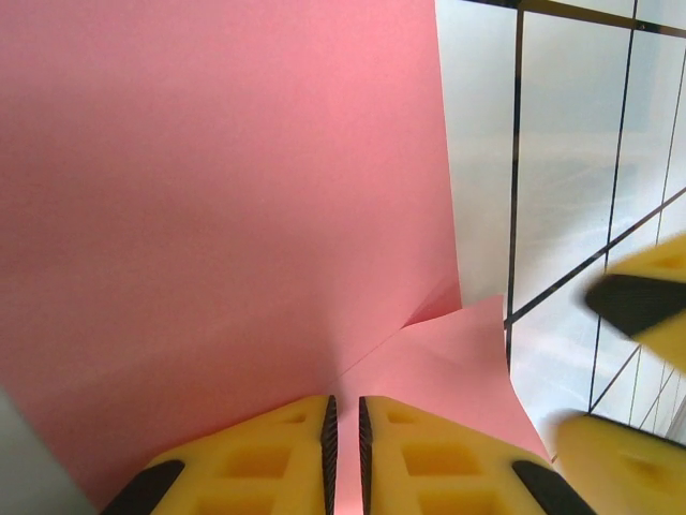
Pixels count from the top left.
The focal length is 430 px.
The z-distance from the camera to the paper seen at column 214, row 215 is 6.9 centimetres.
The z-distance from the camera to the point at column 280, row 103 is 7.3 centimetres.
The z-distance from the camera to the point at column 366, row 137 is 8.8 centimetres.
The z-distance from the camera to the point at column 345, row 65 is 8.1 centimetres.
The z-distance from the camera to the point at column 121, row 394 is 6.4 centimetres.
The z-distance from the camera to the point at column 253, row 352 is 7.9 centimetres.
